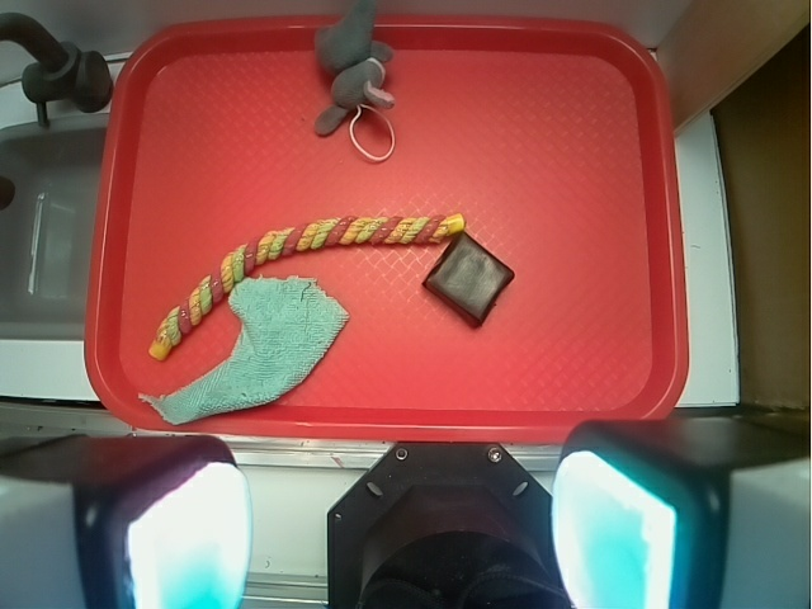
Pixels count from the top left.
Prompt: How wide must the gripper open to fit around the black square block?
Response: 1.7 inches

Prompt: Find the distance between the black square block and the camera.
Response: 10.4 inches

